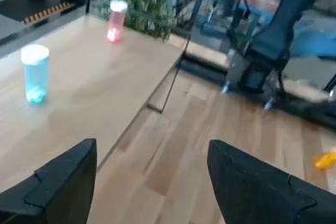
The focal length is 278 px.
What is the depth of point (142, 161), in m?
0.468
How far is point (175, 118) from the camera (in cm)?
57.1
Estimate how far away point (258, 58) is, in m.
0.635
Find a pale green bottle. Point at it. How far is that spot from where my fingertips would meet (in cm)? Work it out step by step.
Where the fingertips would meet: at (158, 153), depth: about 11.0 cm
Pale green bottle: at (35, 74), depth: about 28.8 cm
Forward = object depth - fingertip depth = 28.8 - 11.0 = 17.8 cm
Right of the fingertips: about -11.1 cm
Down from the fingertips: about -5.0 cm
Straight-line distance = sqrt(forward^2 + right^2 + down^2) = sqrt(17.8^2 + (-11.1)^2 + (-5.0)^2) = 21.6 cm
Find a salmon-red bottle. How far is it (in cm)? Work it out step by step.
Location: (115, 21)
Edge pixels: (115, 42), (119, 0)
Span in the image = sqrt((119 - 115)^2 + (42 - 0)^2) = 42 px
True span: about 6.6 cm
Depth = focal length * true span / span in the image = 278 * 6.6 / 42 = 43.7 cm
